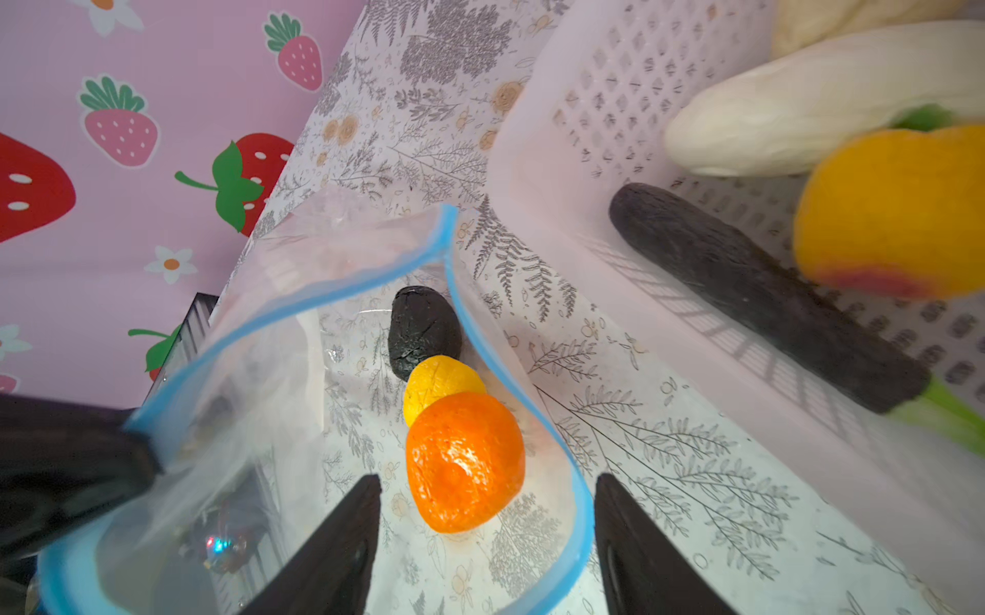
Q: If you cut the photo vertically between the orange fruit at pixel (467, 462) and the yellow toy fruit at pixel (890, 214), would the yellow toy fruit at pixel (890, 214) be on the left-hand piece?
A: no
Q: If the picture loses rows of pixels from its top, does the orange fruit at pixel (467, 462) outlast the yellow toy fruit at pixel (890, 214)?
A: yes
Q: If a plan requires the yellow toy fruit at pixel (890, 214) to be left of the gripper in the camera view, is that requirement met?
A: no
